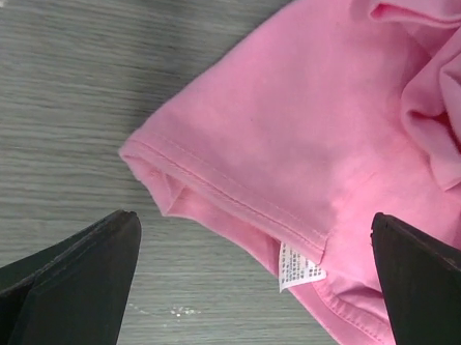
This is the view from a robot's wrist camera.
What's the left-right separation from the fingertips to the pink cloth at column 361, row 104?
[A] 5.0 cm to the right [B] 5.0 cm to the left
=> [A]
